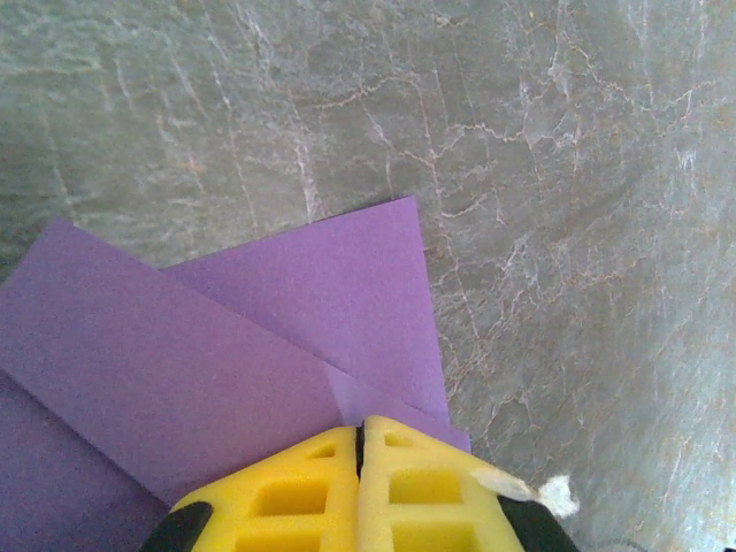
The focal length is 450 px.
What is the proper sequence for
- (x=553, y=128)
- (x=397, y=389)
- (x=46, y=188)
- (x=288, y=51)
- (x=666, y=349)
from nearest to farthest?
1. (x=46, y=188)
2. (x=288, y=51)
3. (x=397, y=389)
4. (x=553, y=128)
5. (x=666, y=349)

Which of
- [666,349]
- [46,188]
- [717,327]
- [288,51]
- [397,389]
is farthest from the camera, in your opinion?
[717,327]

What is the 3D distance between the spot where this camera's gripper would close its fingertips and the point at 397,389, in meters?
0.014

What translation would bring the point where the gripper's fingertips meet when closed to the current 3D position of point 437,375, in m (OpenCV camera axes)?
(0.017, -0.011, 0.017)

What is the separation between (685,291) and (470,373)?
199mm

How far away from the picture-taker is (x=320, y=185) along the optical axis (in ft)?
0.275

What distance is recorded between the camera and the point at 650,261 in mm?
206

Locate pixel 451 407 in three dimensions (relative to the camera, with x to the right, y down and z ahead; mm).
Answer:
(23, 34, 117)

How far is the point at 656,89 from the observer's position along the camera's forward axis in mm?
192

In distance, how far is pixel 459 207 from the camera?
111 millimetres

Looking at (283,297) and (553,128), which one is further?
(553,128)

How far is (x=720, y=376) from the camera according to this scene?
329mm

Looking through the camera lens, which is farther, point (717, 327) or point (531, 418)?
point (717, 327)

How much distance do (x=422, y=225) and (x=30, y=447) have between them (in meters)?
0.080

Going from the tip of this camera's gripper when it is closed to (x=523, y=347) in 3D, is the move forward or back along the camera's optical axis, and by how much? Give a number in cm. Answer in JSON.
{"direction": "forward", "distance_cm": 4.5}

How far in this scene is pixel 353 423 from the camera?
9.0 centimetres

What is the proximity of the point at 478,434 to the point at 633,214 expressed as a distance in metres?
0.123

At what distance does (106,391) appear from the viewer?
0.061 meters

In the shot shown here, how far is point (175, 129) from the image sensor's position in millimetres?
66

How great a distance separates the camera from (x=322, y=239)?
84 millimetres

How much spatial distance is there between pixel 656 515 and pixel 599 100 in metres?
0.234

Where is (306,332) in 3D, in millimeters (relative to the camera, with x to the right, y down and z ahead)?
(-10, 10, 82)

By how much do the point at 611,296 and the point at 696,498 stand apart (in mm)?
241

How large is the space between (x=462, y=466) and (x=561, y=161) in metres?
0.109

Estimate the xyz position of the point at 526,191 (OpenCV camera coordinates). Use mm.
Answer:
(47, -25, 131)

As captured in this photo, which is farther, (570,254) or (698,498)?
(698,498)

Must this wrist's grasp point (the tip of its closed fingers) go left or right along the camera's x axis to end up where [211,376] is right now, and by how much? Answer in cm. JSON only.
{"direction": "left", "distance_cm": 2.5}
